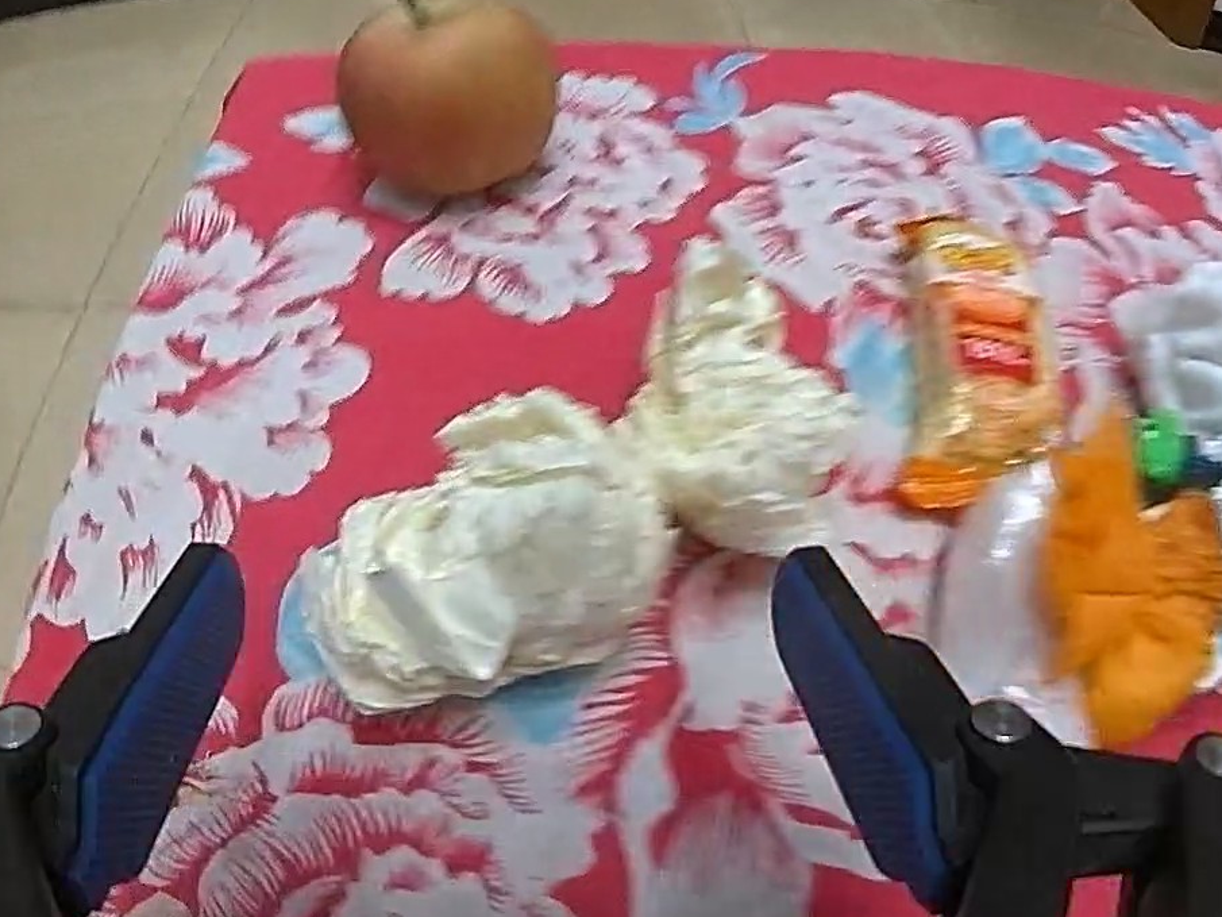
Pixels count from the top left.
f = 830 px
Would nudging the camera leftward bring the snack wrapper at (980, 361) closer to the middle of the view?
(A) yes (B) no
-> (B)
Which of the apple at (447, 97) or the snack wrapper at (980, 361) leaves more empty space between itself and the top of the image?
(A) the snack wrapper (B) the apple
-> (A)
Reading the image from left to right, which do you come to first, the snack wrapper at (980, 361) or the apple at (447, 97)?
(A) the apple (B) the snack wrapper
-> (A)
